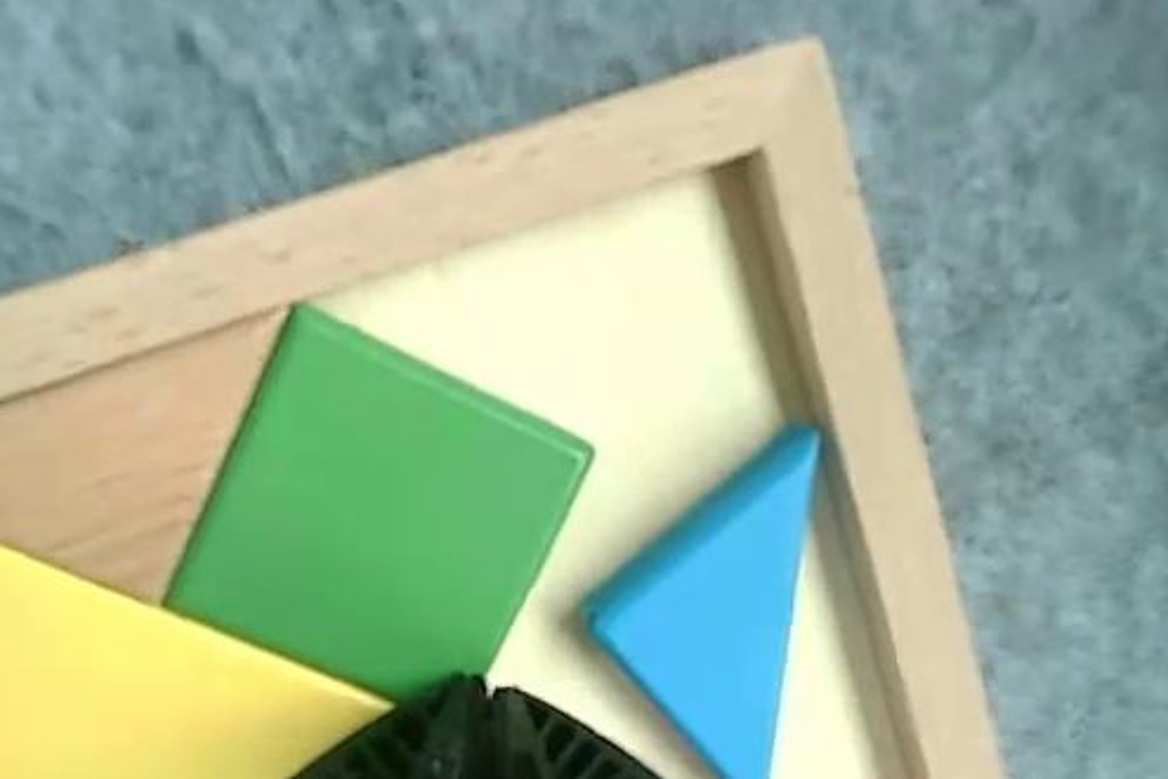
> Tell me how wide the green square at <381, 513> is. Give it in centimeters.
Around 3.5 centimeters
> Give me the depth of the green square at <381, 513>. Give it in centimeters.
Around 11.3 centimeters
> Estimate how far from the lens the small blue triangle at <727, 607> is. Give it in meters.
Around 0.121 meters
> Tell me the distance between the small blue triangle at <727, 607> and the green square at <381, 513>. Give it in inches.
Around 1.6 inches
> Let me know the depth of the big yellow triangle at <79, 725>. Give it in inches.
Around 4.5 inches
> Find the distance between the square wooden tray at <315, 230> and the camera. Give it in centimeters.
Around 10.8 centimeters
